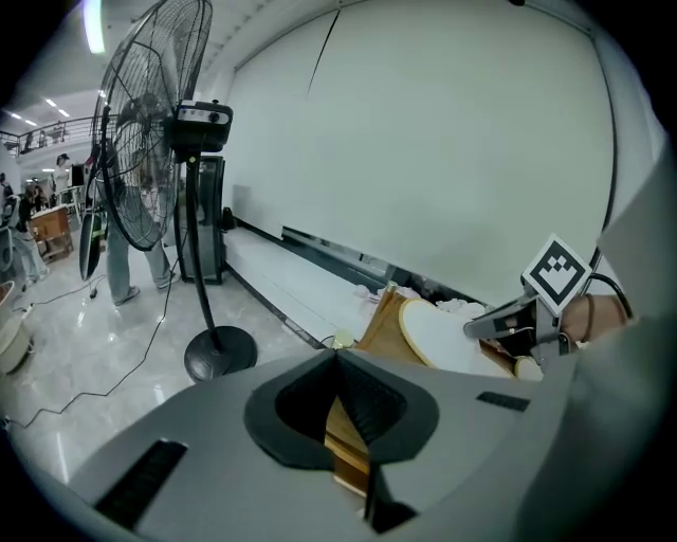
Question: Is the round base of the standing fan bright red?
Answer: No, the fan's round base is black.

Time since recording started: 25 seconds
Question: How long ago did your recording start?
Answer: 25 seconds ago

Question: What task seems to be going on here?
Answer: No clear task can be made out, as the gripper doesn't appear to be holding anything.

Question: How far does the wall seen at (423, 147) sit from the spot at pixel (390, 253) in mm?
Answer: 498 millimetres

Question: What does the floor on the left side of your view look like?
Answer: It is a shiny, pale grey floor that reflects the lights.

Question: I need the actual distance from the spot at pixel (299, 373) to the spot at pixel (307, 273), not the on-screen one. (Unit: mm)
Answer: 960 millimetres

